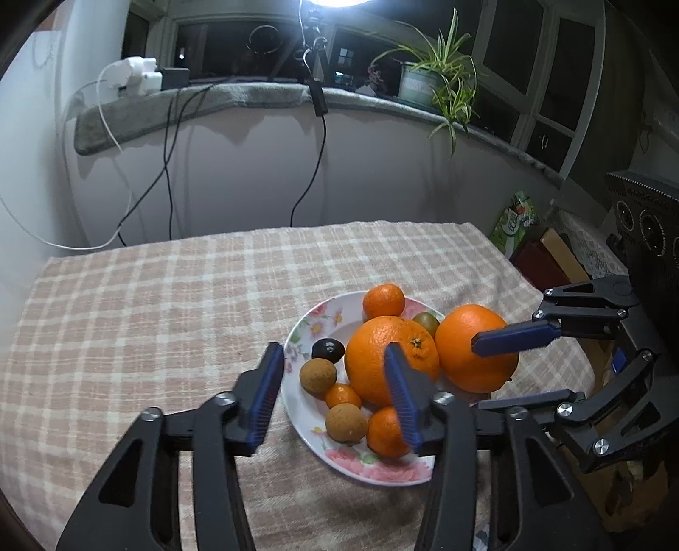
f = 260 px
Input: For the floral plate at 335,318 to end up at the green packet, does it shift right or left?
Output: Right.
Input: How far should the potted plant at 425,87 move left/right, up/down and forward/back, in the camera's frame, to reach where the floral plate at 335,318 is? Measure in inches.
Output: Left: 8.0 inches / down: 18.7 inches / back: 8.2 inches.
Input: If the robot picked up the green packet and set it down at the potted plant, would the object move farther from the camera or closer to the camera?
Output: Closer.
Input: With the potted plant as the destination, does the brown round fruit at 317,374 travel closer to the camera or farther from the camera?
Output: Farther.
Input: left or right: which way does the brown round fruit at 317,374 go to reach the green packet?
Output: Right.
